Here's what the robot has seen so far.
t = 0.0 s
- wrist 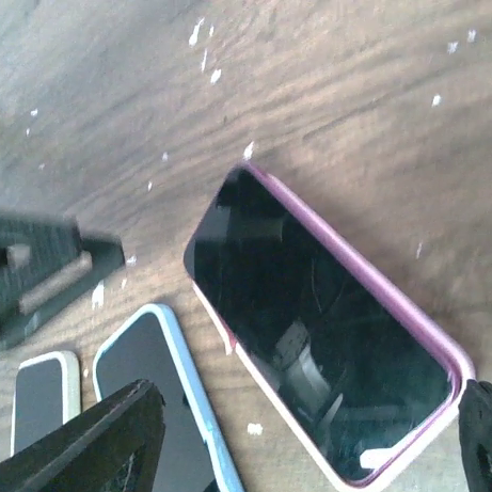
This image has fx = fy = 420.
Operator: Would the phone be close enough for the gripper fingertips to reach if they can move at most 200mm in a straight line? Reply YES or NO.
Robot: YES
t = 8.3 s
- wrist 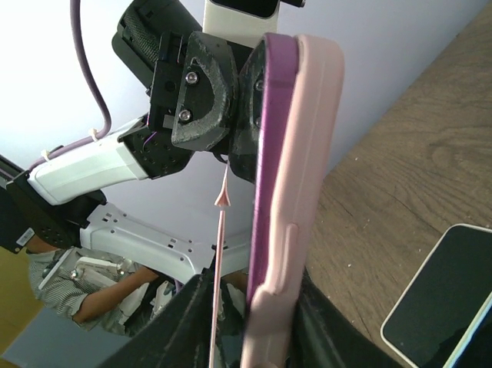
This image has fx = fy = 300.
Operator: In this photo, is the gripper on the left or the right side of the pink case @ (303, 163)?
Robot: Left
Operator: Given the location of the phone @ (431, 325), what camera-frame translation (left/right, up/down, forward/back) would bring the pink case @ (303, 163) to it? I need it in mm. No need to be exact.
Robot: 164mm right; 139mm down; 216mm forward
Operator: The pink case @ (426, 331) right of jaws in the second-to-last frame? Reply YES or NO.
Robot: YES
